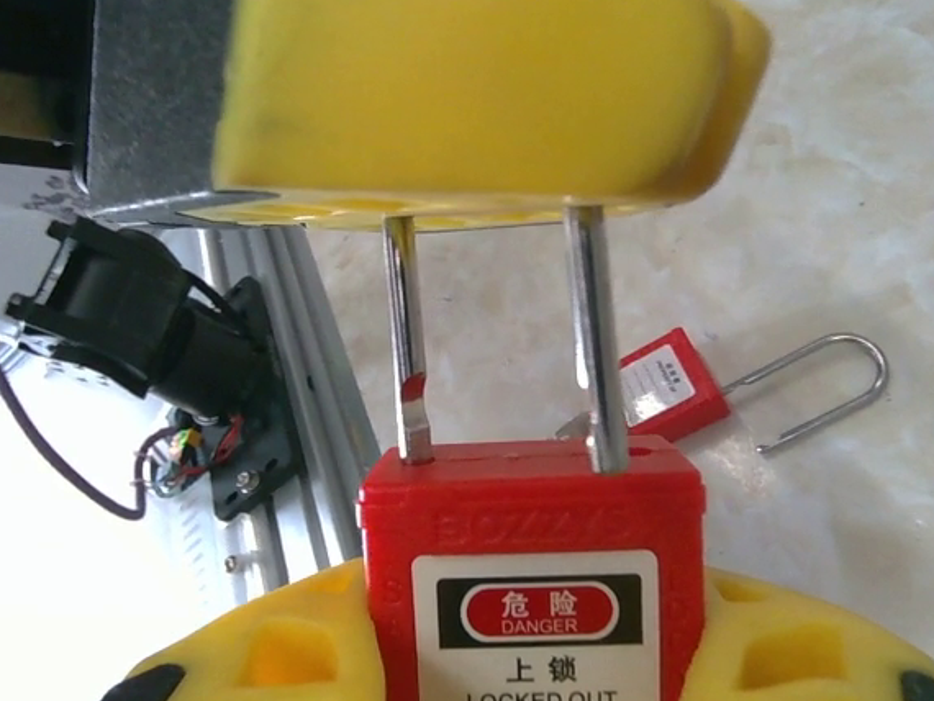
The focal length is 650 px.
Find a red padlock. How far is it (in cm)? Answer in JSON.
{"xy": [536, 564], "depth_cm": 7.2}
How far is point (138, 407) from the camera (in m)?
0.533
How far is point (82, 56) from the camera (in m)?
0.092
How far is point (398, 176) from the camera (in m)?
0.051
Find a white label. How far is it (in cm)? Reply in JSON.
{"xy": [536, 644], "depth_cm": 7.1}
